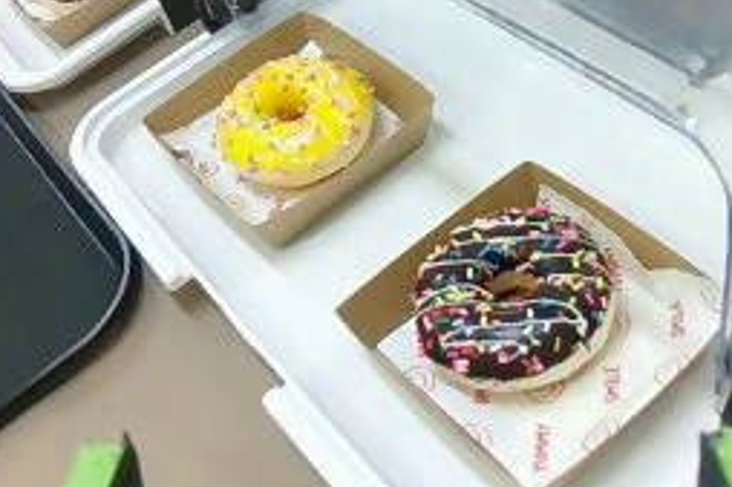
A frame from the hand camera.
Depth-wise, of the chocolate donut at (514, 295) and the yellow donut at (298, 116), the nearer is the chocolate donut.
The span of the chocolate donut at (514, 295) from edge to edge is 8.8cm.
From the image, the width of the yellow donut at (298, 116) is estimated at 9.1cm.
